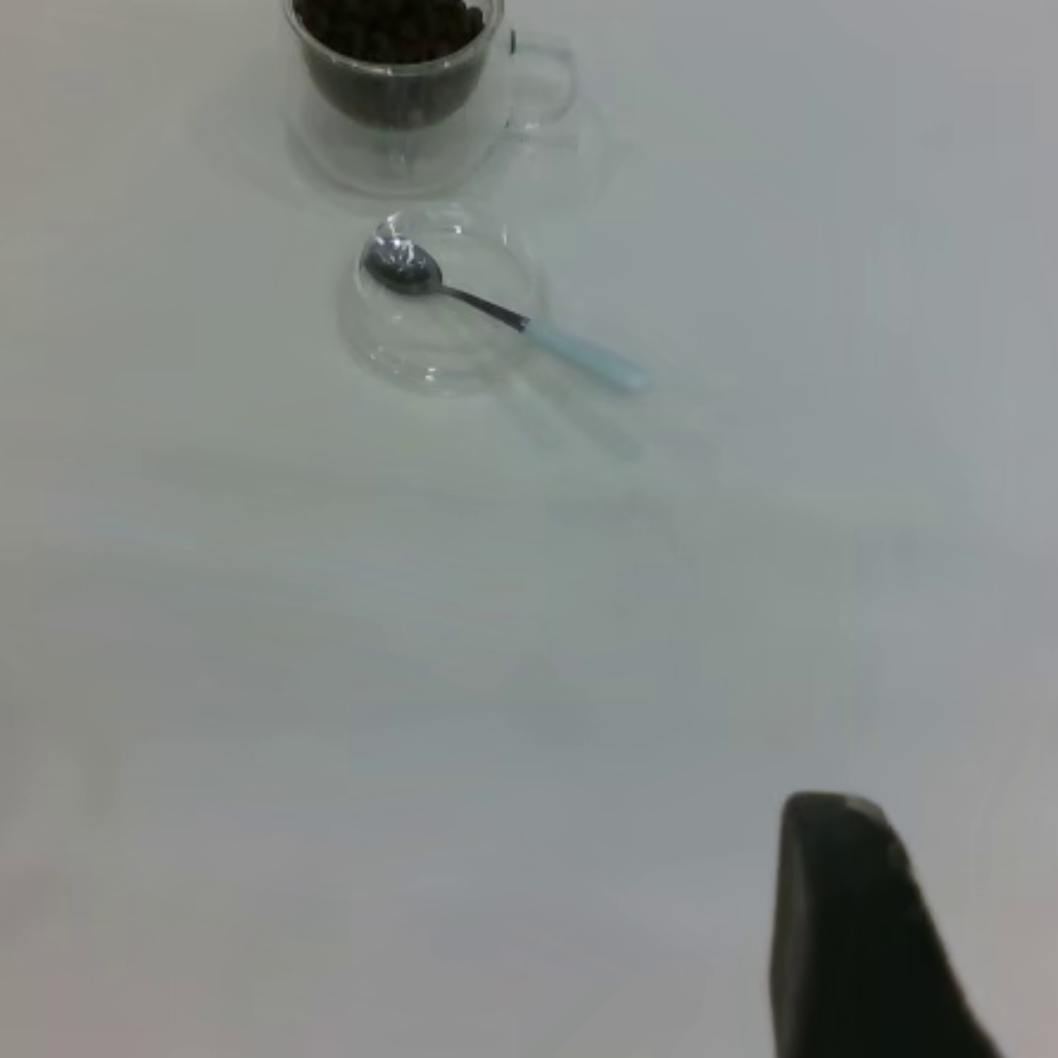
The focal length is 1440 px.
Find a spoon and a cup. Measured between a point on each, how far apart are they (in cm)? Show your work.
Spoon: pixel (398, 262), depth ≈ 59.4 cm
Cup: pixel (388, 129), depth ≈ 59.6 cm
Gap across the image ≈ 5.5 cm
Depth gap = 59.6 − 59.4 = 0.2 cm
Distance = √(gap across the image² + depth gap²) = √(5.5² + 0.2²) = 5.5 cm
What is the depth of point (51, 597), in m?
0.507
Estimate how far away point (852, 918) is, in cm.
10.1
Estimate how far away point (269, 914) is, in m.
0.456
